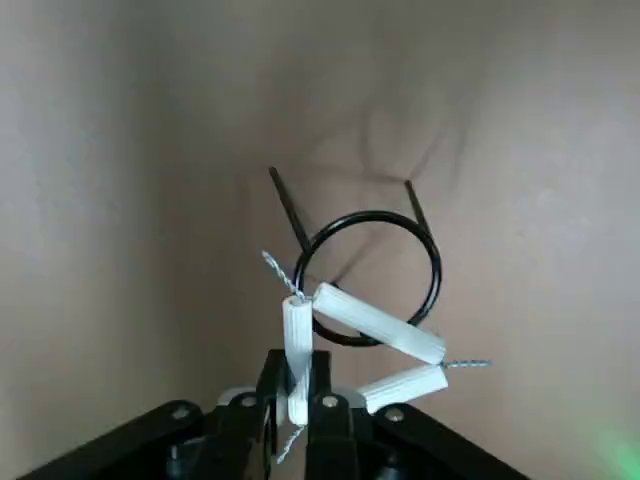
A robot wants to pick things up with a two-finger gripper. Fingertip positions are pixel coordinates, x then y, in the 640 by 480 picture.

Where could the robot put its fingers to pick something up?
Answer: [[365, 231], [369, 190]]

